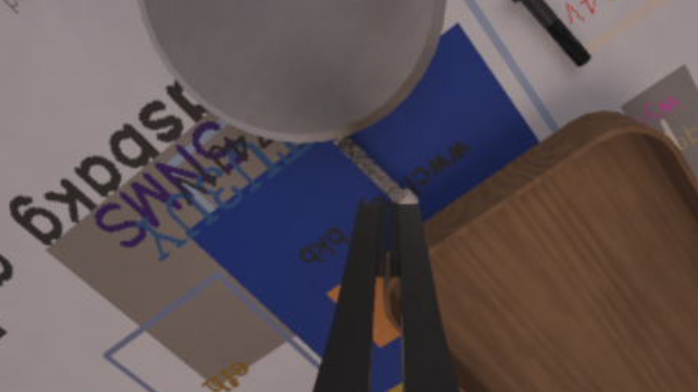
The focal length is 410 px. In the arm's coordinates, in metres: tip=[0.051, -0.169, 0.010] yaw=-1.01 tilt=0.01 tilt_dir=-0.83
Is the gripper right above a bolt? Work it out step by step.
Bolt: pixel (375, 172)
Where the gripper would land: (388, 159)
Gap right in the picture ~ -0.005 m
Gap up in the picture ~ -0.002 m
Picture right, in the arm's axes = (cos(yaw), sin(yaw)) = (cos(-1.01), sin(-1.01)) = (0.532, -0.847)
Picture up, in the arm's axes = (-sin(yaw), cos(yaw)) = (0.847, 0.532)
Move = gap right * picture right + gap up * picture up = -0.005 * (0.532, -0.847) + (-0.002) * (0.847, 0.532) = (-0.004, 0.003) m
Goal = tip + move = (0.051, -0.169) + (-0.004, 0.003) = (0.047, -0.166) m
Length of the move = sqrt((-0.004)**2 + 0.003**2) = 0.005 m
Lined up (within 0.02 m)? 0.005 < 0.02, so yes
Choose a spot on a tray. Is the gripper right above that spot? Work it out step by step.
Tray: pixel (606, 293)
Where the gripper would land: (388, 159)
Gap right in the picture ~ 0.097 m
Gap up in the picture ~ -0.061 m
Picture right, in the arm's axes = (cos(yaw), sin(yaw)) = (cos(-1.01), sin(-1.01)) = (0.532, -0.847)
Picture up, in the arm's axes = (-sin(yaw), cos(yaw)) = (0.847, 0.532)
Move = gap right * picture right + gap up * picture up = 0.097 * (0.532, -0.847) + (-0.061) * (0.847, 0.532) = (0.000, -0.115) m
Goal = tip + move = (0.051, -0.169) + (0.000, -0.115) = (0.051, -0.284) m
Length of the move = sqrt(0.000**2 + (-0.115)**2) = 0.115 m
Lined up (within 0.02 m)? 0.115 >= 0.02, so no
